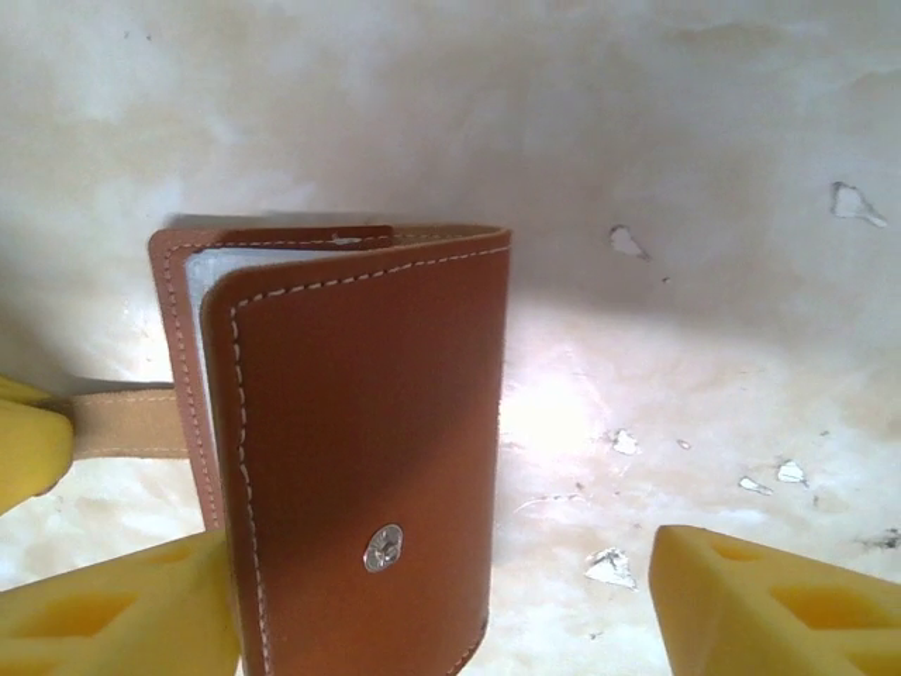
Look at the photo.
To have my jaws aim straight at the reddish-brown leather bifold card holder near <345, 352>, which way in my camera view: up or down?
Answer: up
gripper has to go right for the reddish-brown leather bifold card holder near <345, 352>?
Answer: no
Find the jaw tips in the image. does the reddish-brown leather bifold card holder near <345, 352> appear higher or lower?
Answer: higher
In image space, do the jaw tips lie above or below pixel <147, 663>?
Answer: above
